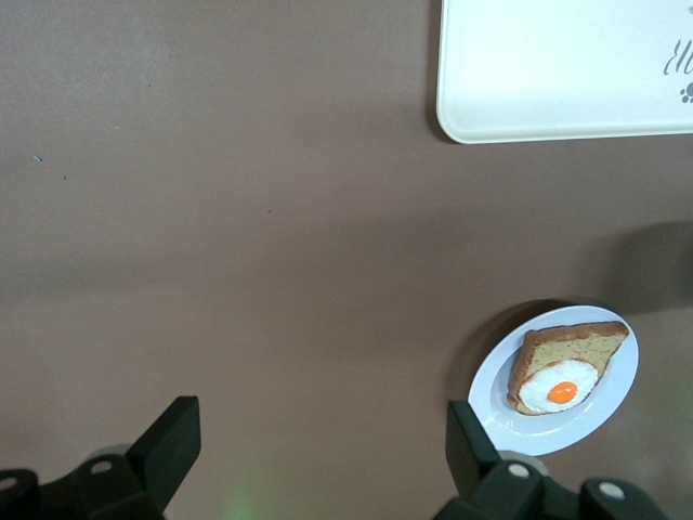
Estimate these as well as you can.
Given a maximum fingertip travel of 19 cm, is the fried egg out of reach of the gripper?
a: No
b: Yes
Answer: b: Yes
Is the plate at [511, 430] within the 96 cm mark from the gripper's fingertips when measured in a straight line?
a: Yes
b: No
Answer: a: Yes
